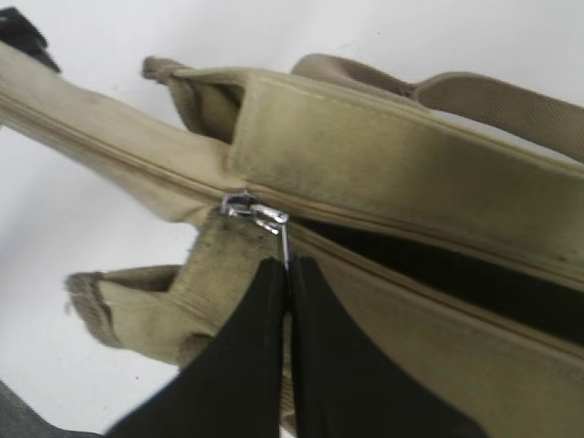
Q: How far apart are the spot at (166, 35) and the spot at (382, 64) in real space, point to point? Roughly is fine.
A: 20 centimeters
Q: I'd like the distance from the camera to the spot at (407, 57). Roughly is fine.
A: 35 centimeters
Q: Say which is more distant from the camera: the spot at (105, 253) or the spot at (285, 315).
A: the spot at (105, 253)
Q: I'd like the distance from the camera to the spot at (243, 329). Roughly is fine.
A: 8 centimeters
